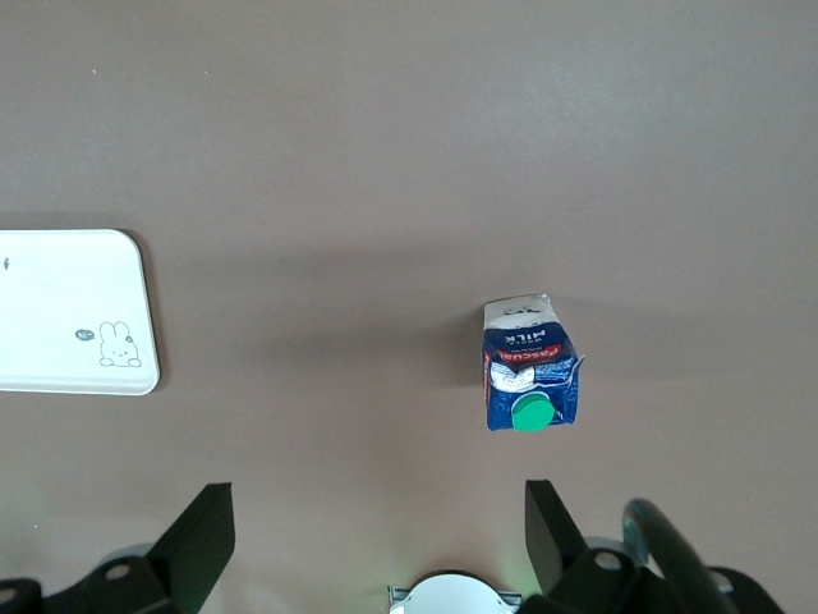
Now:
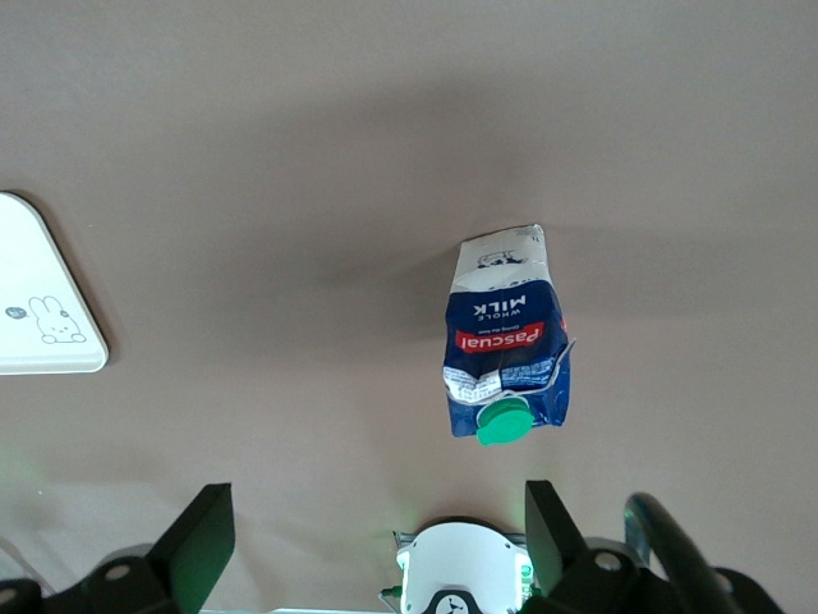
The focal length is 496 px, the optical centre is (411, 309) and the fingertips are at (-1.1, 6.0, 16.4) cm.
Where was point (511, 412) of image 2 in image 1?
[539, 402]
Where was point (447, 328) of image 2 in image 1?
[487, 347]
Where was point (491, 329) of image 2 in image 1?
[520, 349]
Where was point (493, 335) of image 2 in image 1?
[523, 353]
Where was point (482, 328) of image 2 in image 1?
[513, 348]
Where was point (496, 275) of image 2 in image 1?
[520, 319]
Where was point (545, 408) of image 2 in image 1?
[562, 404]
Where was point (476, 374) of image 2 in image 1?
[515, 370]
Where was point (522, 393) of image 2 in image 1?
[548, 386]
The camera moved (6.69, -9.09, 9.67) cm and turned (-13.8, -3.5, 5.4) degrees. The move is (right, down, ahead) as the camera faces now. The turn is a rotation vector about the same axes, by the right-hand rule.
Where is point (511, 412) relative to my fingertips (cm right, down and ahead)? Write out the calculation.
Match in image 1: (539, 402)
Lens distortion: small
Corrected for the turn = (539, 402) rotated by (13.8, 3.5, -5.4) degrees = (573, 268)
Shift in y = 268 − 412 = -144 px
Pixels from centre = 268 − 309 = -41 px
Depth = (focal length × move down − pixels from centre × move ahead) / shift = (496 × (-9.09) − (-41) × 9.67) / (-144) = (-4508.64 − (-396.47)) / (-144) = -4112.17 / (-144) = 28.6 cm
Right of the camera = (x − centre x) × depth / focal length = (511 − 411) × 28.6 / 496 = 5.8 cm
Down from the camera = (y − centre y) × depth / focal length = (412 − 309) × 28.6 / 496 = 5.9 cm
Offset = (right, down, depth) − fingertips = (5.8, 5.9, 28.6) − (-1.1, 6.0, 16.4) = (6.9, -0.1, 12.2) cm
Between the fingers? no
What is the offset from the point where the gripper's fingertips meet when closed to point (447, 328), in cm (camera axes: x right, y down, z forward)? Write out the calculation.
Match in image 1: (487, 347)
Lens distortion: small
Corrected for the turn = (487, 347) rotated by (13.8, 3.5, -5.4) degrees = (517, 218)
Shift in y = 218 − 328 = -110 px
Pixels from centre = 218 − 309 = -91 px
Depth = (focal length × move down − pixels from centre × move ahead) / shift = (496 × (-9.09) − (-91) × 9.67) / (-110) = (-4508.64 − (-879.97)) / (-110) = -3628.67 / (-110) = 33.0 cm
Right of the camera = (x − centre x) × depth / focal length = (447 − 411) × 33.0 / 496 = 2.4 cm
Down from the camera = (y − centre y) × depth / focal length = (328 − 309) × 33.0 / 496 = 1.3 cm
Offset = (right, down, depth) − fingertips = (2.4, 1.3, 33.0) − (-1.1, 6.0, 16.4) = (3.5, -4.7, 16.6) cm
Between the fingers? no
